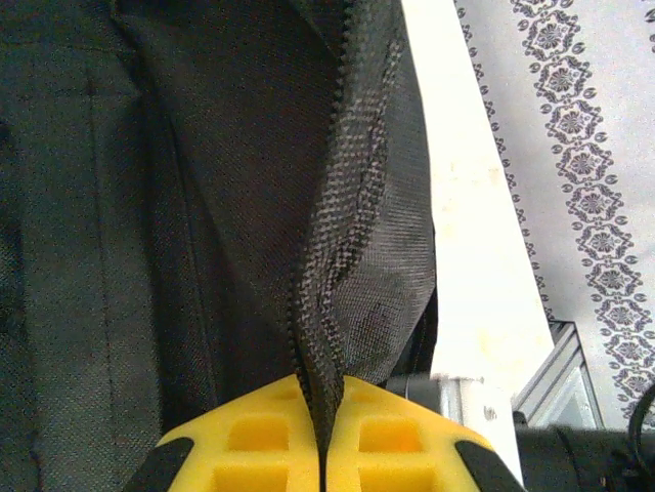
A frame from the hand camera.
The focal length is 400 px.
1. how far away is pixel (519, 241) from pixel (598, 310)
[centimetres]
Straight line: 18.5 centimetres.
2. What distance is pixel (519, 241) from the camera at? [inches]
Its depth is about 22.8 inches.
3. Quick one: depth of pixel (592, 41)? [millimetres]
Around 503 millimetres.
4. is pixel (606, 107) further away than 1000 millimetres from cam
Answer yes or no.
no
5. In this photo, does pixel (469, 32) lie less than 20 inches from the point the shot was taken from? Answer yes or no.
no
